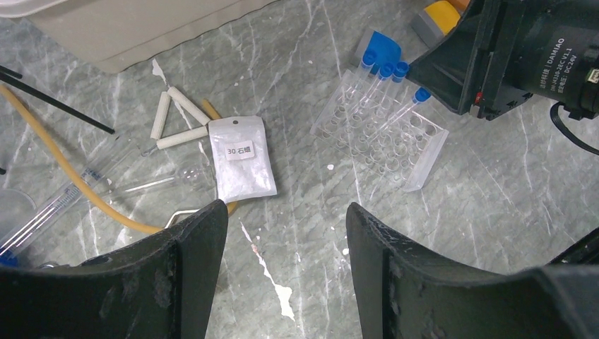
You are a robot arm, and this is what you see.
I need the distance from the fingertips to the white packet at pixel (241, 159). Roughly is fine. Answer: approx. 18 centimetres
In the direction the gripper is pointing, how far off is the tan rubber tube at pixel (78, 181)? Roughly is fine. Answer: approx. 9 centimetres
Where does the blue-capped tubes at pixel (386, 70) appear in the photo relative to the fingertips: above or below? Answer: above
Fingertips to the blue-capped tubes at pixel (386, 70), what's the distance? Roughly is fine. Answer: approx. 20 centimetres
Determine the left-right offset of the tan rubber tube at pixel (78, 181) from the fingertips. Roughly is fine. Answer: left: 21 centimetres
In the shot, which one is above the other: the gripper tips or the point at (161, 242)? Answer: the gripper tips
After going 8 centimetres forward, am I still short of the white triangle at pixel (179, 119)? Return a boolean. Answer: true
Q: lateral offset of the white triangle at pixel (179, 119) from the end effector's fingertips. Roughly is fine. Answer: left: 13 centimetres
